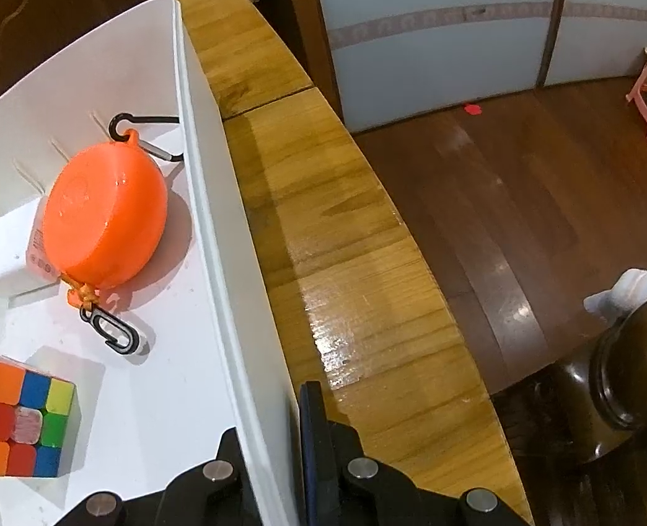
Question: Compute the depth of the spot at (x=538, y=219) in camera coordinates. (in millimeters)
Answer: 882 millimeters.

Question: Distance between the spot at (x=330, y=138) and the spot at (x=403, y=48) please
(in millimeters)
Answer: 825 millimeters.

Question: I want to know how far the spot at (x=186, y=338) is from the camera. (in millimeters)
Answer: 160 millimeters.

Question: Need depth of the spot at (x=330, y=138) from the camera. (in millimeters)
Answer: 204 millimeters.

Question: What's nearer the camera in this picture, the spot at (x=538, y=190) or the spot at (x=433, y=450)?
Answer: The spot at (x=433, y=450).

